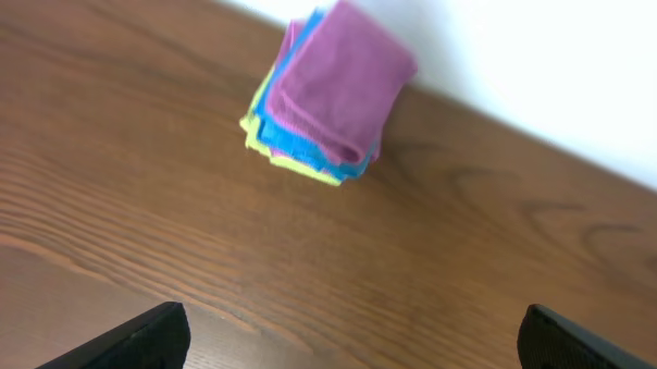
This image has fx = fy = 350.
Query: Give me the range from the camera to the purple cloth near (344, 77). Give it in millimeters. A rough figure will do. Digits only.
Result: 327
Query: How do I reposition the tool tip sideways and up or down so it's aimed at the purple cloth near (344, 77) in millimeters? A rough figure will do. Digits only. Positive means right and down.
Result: -6, -27
